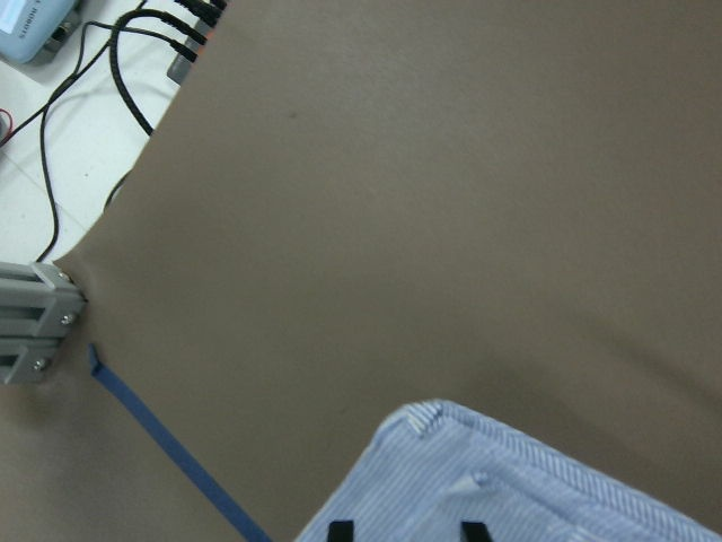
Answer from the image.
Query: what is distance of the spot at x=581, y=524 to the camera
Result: Roughly 0.201 m
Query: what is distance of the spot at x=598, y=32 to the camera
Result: Roughly 0.232 m
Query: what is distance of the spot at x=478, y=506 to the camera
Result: Roughly 0.208 m
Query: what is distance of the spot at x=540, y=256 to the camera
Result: Roughly 0.227 m
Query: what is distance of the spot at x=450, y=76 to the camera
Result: Roughly 0.256 m
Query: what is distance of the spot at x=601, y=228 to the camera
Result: Roughly 0.219 m
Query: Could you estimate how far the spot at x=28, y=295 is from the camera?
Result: Roughly 0.280 m
